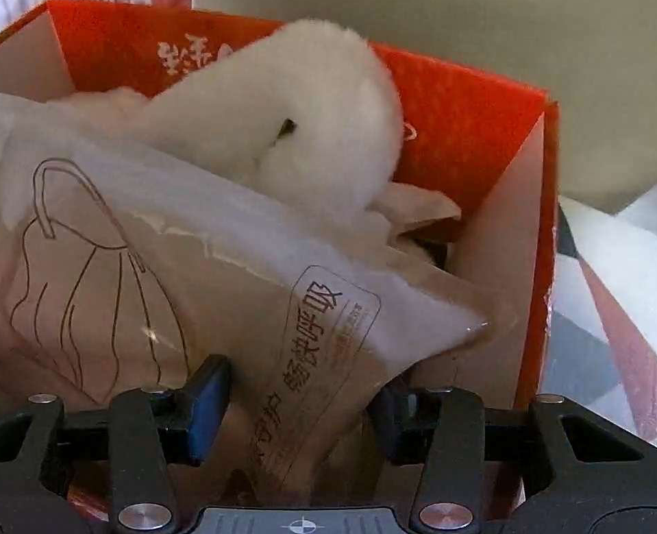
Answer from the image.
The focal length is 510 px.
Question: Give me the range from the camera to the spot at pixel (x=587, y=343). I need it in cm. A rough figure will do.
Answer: 28 cm

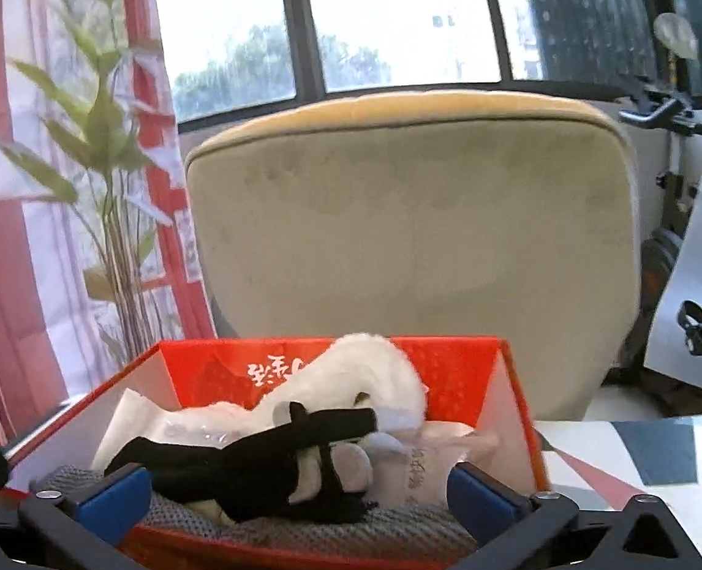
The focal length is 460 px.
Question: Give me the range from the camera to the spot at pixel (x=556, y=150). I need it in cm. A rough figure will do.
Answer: 31 cm

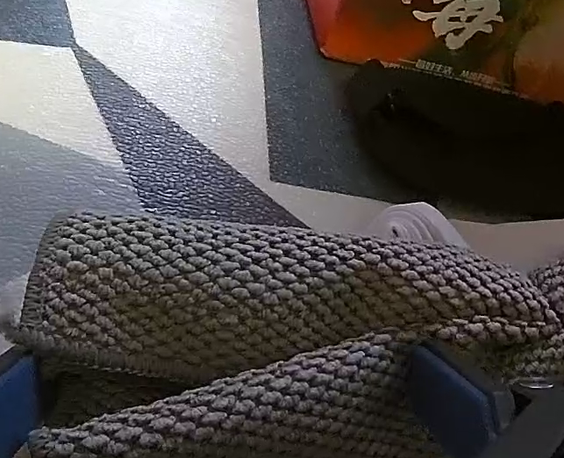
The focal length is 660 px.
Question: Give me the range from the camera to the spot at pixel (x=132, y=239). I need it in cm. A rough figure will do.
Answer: 14 cm

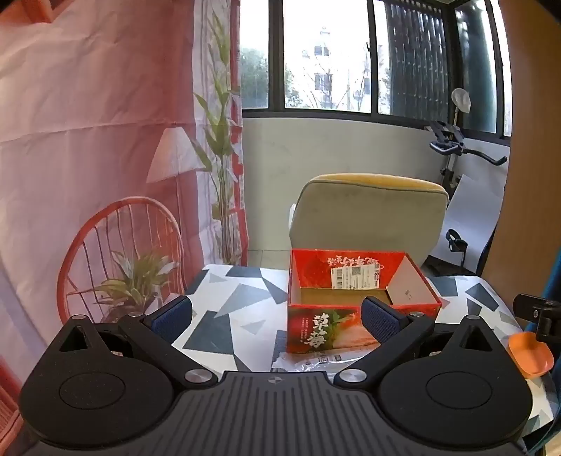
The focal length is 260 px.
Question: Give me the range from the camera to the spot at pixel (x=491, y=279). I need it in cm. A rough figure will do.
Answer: 68 cm

